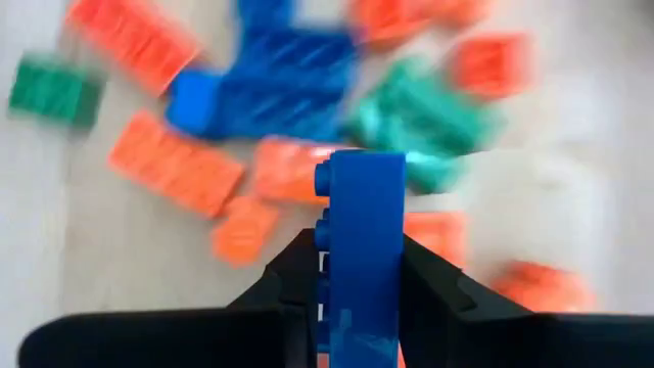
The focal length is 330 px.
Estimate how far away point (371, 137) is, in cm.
16.6
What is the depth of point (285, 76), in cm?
17.2
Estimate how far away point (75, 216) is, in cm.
18.5
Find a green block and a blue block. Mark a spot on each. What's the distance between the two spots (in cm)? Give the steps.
Green block: pixel (57, 88), depth ≈ 17.6 cm
Blue block: pixel (305, 56), depth ≈ 17.6 cm
Difference across the image ≈ 13.5 cm
Depth difference = 17.6 − 17.6 = 0.0 cm
Straight-line distance = √(difference across the image² + depth difference²) = √(13.5² + 0.0²) = 13.5 cm
